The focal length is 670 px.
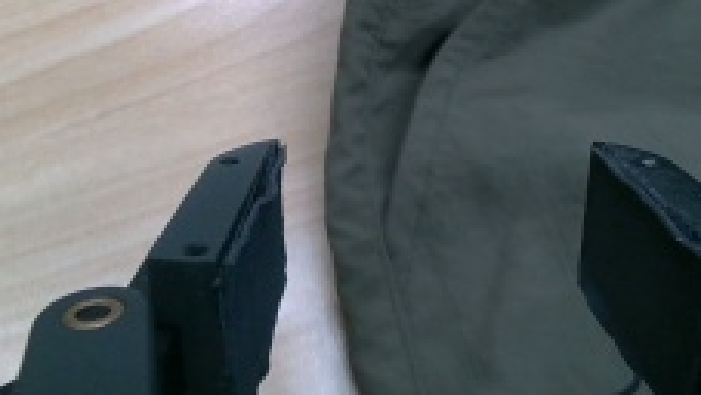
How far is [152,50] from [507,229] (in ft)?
0.349

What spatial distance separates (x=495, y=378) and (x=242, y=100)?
0.097 m

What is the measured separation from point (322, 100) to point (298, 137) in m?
0.013

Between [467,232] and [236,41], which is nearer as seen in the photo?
[467,232]

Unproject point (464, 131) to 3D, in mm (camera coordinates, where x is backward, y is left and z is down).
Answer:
(-135, -23, -14)

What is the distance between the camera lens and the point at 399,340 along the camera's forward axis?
0.133 m

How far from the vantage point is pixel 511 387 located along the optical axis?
0.358 feet

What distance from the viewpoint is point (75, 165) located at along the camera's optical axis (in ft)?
0.529

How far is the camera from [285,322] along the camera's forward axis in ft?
0.488

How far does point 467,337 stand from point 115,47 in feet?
0.395

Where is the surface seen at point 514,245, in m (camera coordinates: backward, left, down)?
(-0.125, -0.031, 0.009)

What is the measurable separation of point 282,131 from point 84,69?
5.4 centimetres

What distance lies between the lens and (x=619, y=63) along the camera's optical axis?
0.497 ft

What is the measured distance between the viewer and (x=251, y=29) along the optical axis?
0.600 ft

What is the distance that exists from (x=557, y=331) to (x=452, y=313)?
0.018 m

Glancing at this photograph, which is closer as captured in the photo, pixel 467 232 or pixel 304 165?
pixel 467 232

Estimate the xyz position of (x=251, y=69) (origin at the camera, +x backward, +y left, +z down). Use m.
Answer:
(-0.177, 0.026, -0.034)

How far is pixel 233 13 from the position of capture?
18.5 cm

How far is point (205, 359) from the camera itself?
0.078 metres

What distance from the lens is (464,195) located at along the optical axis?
12.8cm
